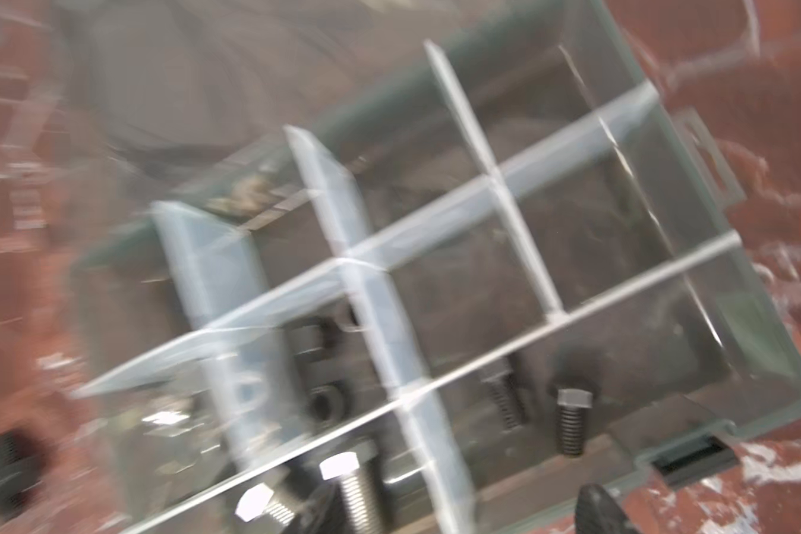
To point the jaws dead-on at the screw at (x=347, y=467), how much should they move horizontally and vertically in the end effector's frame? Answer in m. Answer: left by 0.050 m / down by 0.081 m
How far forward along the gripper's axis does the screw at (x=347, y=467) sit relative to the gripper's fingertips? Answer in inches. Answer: ~3.0 in
